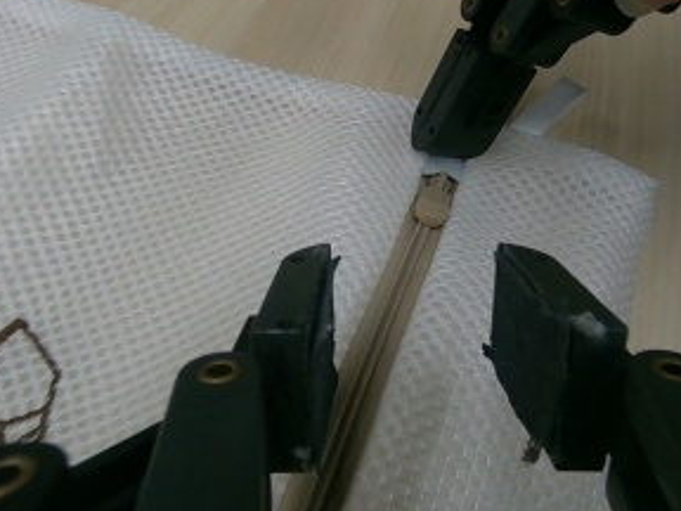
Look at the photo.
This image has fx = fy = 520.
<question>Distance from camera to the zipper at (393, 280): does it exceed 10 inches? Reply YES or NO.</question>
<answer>NO</answer>
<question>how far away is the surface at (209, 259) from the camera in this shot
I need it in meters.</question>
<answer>0.160</answer>
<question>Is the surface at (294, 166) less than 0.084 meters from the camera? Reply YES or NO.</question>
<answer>NO</answer>
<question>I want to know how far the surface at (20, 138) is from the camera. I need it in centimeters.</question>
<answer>17.2</answer>
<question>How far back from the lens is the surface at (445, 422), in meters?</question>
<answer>0.137</answer>
